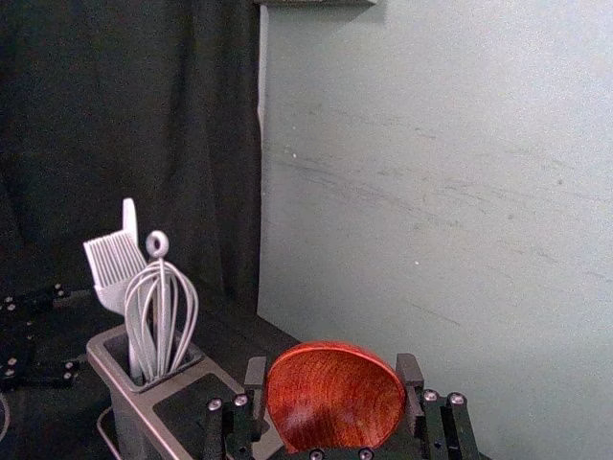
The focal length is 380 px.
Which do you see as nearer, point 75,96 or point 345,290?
point 75,96

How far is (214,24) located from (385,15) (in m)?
0.339

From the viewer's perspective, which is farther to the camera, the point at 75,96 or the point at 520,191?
the point at 75,96

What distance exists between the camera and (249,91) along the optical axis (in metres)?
0.814

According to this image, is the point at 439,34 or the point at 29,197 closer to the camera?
the point at 439,34

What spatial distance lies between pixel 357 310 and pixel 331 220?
21.2cm

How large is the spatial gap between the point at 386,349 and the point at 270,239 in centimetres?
38.3

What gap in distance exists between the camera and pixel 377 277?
0.791m

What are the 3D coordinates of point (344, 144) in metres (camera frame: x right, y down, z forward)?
(0.077, -0.173, 0.756)

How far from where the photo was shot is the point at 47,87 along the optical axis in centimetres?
63.8

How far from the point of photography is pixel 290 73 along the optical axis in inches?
31.08

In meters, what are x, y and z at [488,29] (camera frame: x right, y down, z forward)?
(0.269, -0.298, 0.552)

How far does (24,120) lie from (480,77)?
75.2 cm

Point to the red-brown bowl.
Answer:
(336,399)

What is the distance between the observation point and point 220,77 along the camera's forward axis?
31.04 inches

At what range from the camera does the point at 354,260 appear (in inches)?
32.14

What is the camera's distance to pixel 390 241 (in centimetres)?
75.0

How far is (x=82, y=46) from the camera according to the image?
25.35 inches
